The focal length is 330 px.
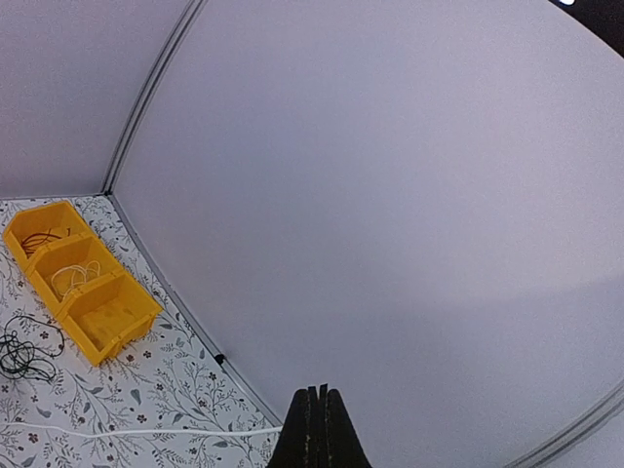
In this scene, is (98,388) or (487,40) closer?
(487,40)

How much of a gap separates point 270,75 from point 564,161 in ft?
1.766

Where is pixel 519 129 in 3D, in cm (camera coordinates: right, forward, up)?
(30.3, 40.9, 15.1)

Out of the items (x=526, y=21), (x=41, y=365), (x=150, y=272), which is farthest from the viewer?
(x=150, y=272)

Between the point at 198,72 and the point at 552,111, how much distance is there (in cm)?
72.2

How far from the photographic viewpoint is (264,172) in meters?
0.621

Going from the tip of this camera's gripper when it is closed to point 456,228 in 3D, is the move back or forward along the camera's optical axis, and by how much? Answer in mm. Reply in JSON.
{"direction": "forward", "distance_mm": 376}

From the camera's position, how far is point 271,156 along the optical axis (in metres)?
0.612

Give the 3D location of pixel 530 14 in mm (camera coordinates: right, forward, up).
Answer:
(343, 367, 343)

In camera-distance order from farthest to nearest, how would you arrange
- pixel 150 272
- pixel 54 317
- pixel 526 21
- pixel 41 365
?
pixel 150 272 > pixel 54 317 > pixel 41 365 > pixel 526 21

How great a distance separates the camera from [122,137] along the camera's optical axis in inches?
32.11

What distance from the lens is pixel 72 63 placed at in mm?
557

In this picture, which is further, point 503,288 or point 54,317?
point 54,317

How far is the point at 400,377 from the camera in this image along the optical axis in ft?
1.730

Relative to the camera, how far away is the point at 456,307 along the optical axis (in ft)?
1.565

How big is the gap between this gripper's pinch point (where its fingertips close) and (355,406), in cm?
55.9

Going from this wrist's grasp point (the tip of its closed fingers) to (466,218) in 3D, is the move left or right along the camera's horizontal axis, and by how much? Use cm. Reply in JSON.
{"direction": "right", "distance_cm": 22.8}

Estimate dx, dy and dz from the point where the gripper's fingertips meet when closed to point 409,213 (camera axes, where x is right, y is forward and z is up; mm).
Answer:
(149, 409, 82)

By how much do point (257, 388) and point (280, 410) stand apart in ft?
0.233

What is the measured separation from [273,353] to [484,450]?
460 mm

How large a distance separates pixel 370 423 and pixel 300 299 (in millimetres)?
280

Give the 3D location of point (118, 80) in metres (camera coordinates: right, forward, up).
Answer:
(-0.495, 0.687, 0.385)

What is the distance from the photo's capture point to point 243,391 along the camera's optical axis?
0.657 metres

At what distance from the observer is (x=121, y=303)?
0.622 meters

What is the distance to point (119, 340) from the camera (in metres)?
0.484

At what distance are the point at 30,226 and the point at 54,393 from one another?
0.377 metres

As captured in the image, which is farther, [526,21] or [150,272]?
[150,272]
